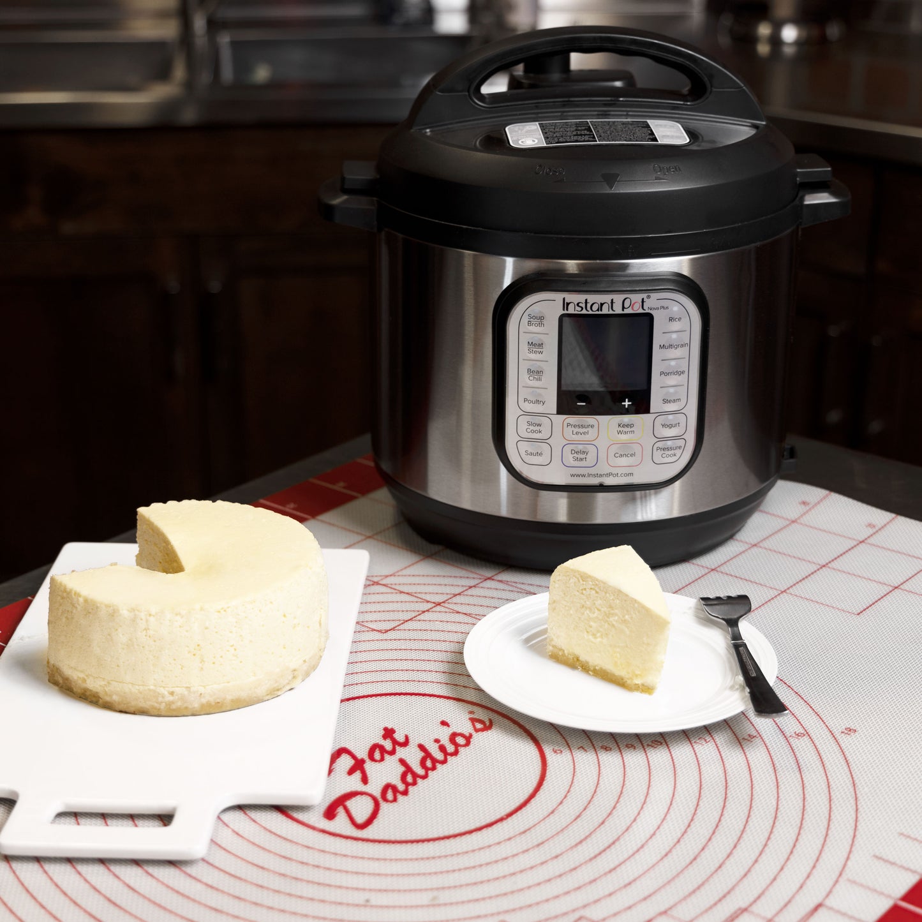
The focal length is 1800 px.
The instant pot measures 31.3 cm across.
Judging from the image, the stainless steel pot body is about 23.8 cm long.
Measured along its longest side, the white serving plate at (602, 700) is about 16.3 cm.
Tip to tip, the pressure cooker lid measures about 27.6 cm.
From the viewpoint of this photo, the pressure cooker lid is 101.0 cm away.
